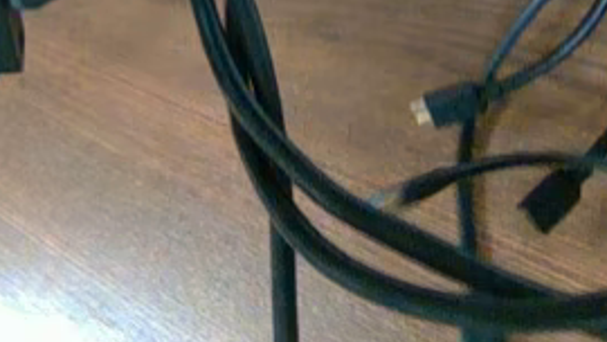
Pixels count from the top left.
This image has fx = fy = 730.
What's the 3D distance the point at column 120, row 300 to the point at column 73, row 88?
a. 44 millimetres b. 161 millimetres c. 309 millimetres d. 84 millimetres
b.
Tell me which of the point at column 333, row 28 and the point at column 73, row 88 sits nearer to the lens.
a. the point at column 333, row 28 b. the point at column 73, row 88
a.
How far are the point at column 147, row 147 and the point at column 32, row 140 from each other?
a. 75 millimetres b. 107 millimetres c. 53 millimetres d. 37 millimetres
b.
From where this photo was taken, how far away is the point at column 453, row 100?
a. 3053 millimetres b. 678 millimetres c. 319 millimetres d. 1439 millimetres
c.
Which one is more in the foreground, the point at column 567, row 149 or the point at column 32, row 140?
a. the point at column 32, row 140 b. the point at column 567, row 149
b.
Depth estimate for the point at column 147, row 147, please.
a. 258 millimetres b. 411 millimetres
b.
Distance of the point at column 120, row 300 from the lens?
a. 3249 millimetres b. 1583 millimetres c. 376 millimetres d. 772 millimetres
c.
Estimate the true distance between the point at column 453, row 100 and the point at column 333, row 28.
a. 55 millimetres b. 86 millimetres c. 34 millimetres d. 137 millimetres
b.
